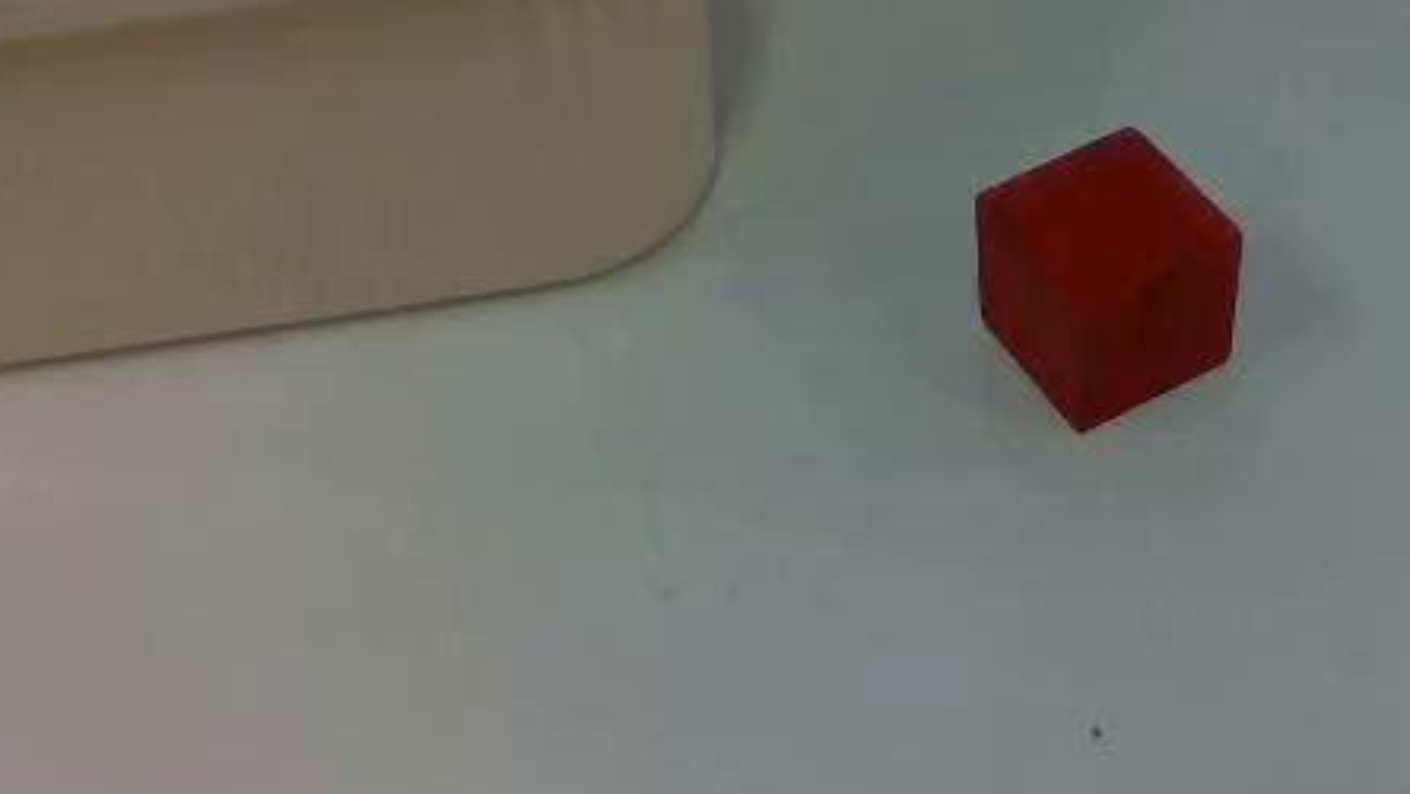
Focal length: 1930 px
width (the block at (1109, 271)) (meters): 0.07
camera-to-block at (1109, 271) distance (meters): 0.47
